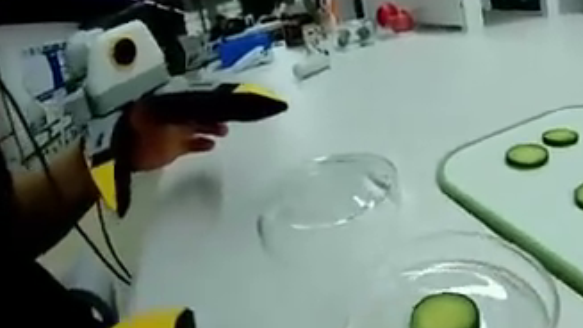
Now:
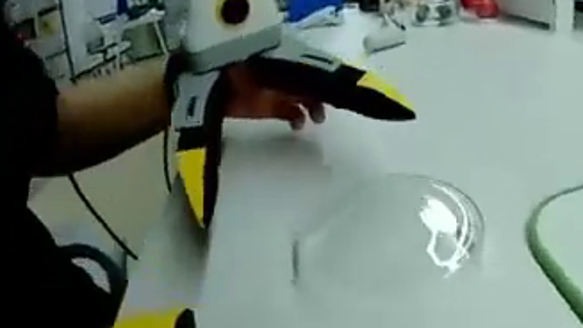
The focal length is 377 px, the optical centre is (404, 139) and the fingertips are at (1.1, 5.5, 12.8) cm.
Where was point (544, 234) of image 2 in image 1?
[449, 174]
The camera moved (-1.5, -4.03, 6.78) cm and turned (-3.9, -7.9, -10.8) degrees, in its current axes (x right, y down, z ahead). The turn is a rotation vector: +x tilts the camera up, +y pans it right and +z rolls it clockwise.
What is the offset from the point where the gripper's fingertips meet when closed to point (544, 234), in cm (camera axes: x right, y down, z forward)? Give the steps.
Same point in image 1: (449, 174)
Lens distortion: too large to triangulate
Depth by eye ~ 20.8 cm
Right of the camera ~ 8.3 cm
Down from the camera ~ 5.6 cm
From the fingertips = (right, down, depth) - fingertips = (8.3, 5.6, 20.8) - (1.1, 5.5, 12.8) = (7.2, 0.1, 8.0) cm
If I closed now, would that point be between the fingertips? no
